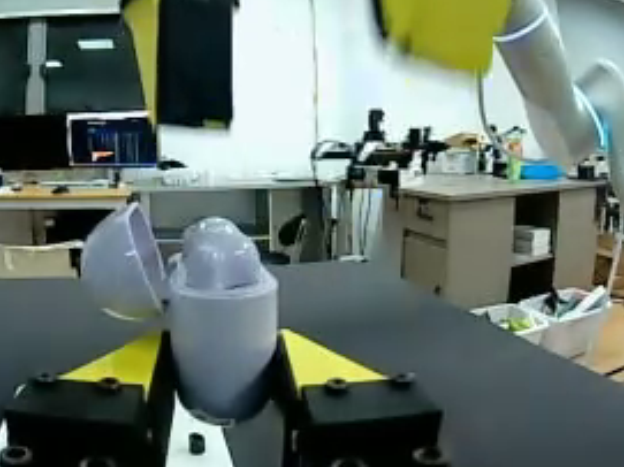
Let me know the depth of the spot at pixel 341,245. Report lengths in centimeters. About 290.7 cm.
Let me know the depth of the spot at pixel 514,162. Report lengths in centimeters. About 231.7 cm.
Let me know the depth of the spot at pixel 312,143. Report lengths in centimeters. About 311.2 cm.
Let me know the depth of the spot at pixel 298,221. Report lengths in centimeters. About 215.7 cm.
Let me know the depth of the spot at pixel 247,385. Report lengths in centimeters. About 11.0 cm.
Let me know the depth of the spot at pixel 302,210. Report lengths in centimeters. About 292.8 cm.
